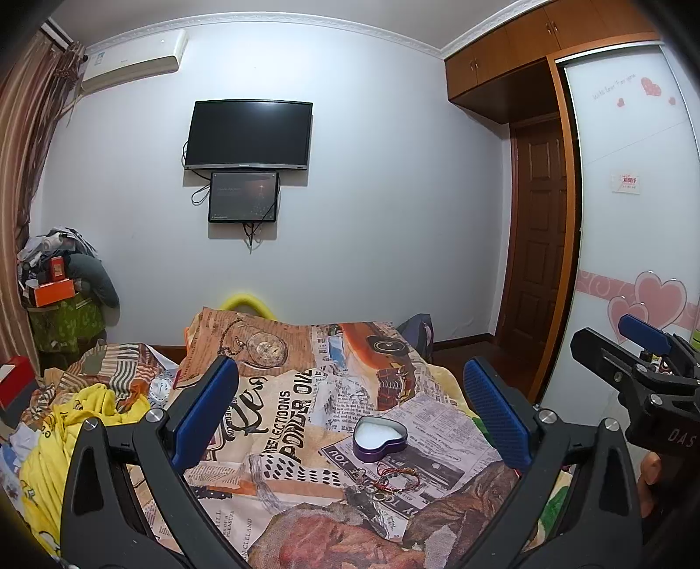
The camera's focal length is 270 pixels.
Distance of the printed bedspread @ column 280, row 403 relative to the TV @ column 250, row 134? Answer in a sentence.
The distance is about 141 cm.

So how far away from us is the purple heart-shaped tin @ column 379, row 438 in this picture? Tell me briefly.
Close to 43 cm.

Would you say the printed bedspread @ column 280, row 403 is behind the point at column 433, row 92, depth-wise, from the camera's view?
No

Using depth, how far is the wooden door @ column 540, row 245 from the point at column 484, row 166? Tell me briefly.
Approximately 80 cm.

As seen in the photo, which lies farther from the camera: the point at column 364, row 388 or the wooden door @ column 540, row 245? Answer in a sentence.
That's the wooden door @ column 540, row 245.

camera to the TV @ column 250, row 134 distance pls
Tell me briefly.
129 cm from the camera.

